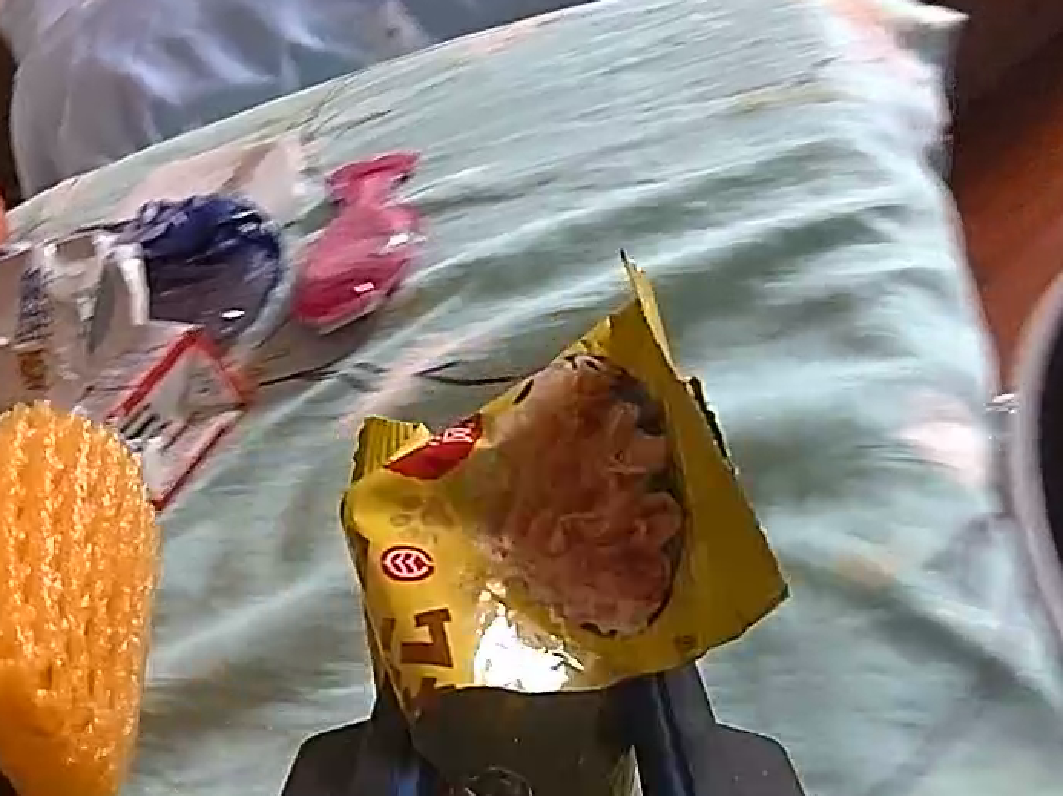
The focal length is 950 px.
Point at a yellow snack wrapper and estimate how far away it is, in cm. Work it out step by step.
Position in the image: (557, 546)
Edges: (377, 679), (750, 510)
Span in the image = √((750 - 377)² + (679 - 510)²) = 409 px
Real span ≈ 4.3 cm
Depth = focal length × real span / span in the image = 950 × 4.3 / 409 = 10.0 cm
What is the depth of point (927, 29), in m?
0.362
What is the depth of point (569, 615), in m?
0.098
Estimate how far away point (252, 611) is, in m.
0.206
